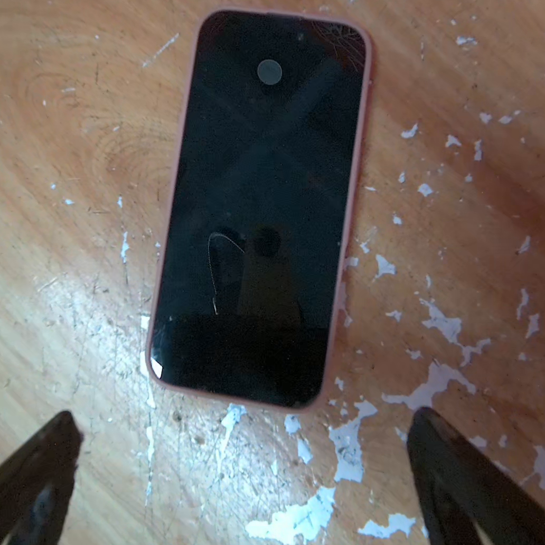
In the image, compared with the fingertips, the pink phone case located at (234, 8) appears higher.
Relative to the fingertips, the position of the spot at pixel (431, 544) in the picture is lower.
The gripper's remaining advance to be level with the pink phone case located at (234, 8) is 120 millimeters.
